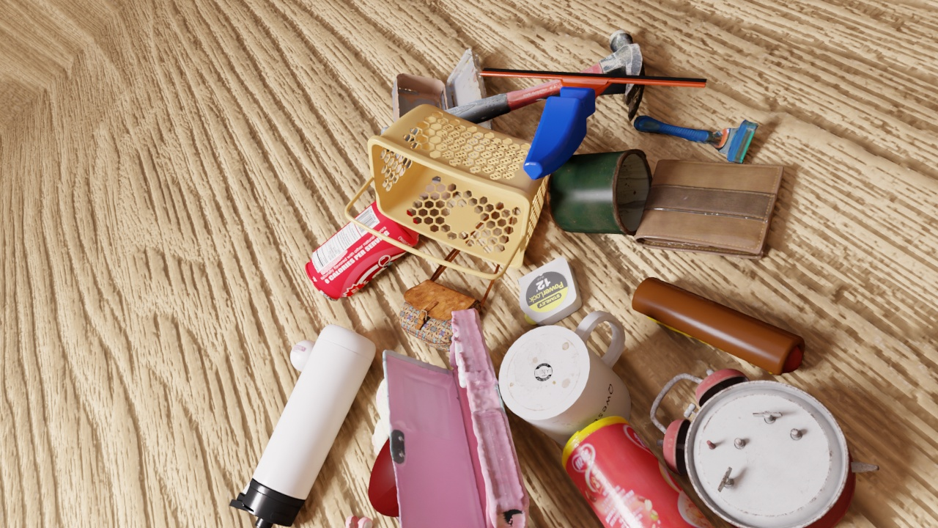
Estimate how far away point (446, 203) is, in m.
0.656
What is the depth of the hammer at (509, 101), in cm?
80.5
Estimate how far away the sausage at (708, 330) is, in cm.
58.2
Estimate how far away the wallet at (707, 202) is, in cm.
64.4
